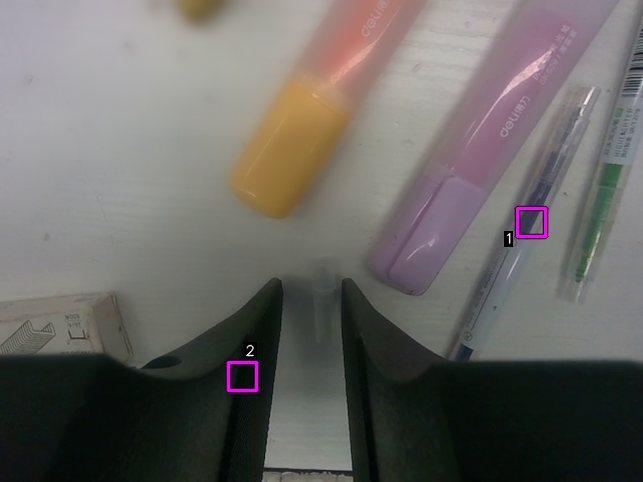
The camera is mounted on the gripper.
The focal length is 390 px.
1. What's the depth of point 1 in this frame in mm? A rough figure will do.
141 mm
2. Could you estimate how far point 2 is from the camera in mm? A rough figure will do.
82 mm
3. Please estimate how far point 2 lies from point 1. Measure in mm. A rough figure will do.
115 mm
